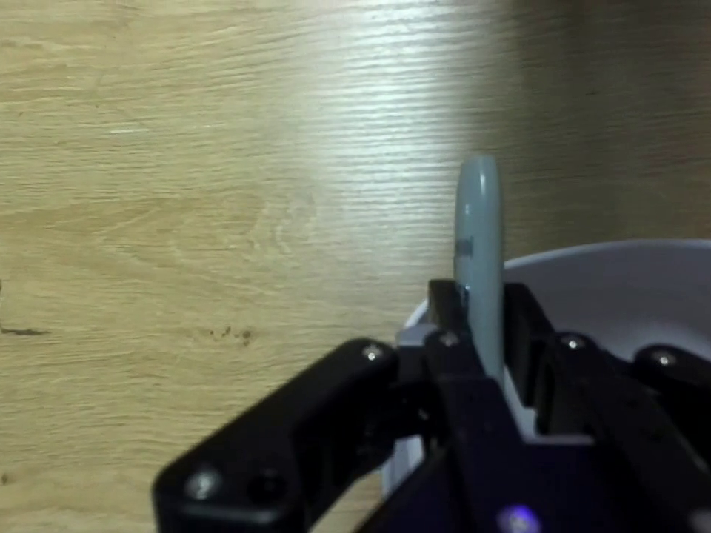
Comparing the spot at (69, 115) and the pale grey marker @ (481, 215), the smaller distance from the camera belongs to the pale grey marker @ (481, 215).
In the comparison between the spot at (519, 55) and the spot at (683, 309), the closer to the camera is the spot at (683, 309).
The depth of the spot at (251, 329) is 272 mm.
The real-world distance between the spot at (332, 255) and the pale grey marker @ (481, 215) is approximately 114 mm.
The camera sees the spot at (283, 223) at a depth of 279 mm.
